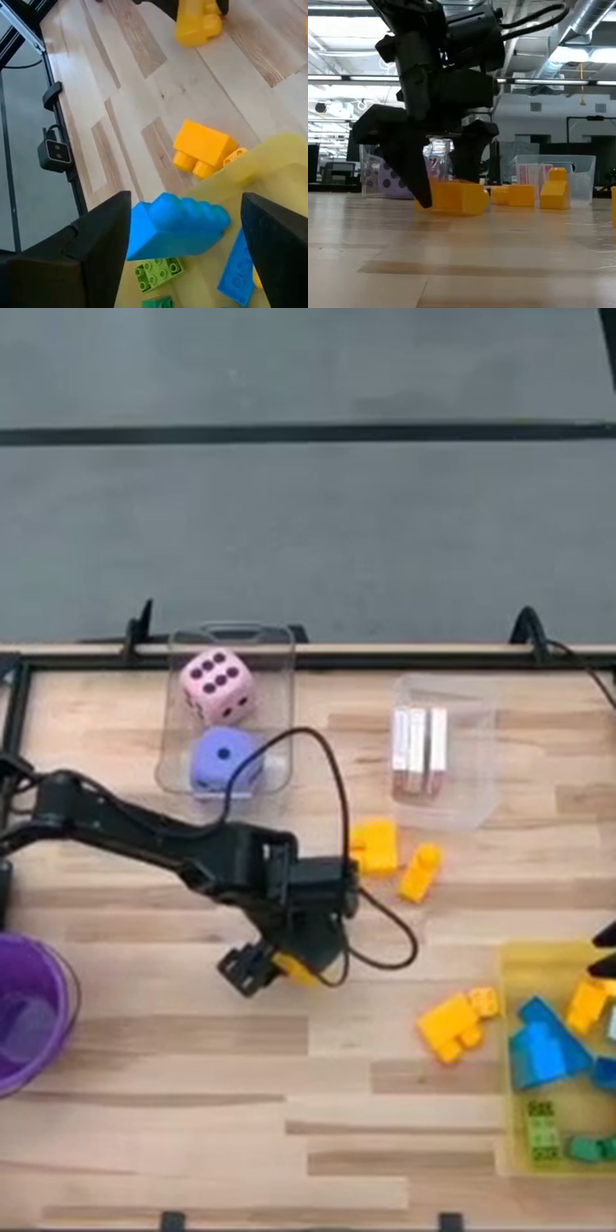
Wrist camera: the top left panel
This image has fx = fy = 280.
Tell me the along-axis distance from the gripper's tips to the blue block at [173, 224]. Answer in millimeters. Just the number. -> 90
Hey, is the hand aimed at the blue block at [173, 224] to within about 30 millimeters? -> nope
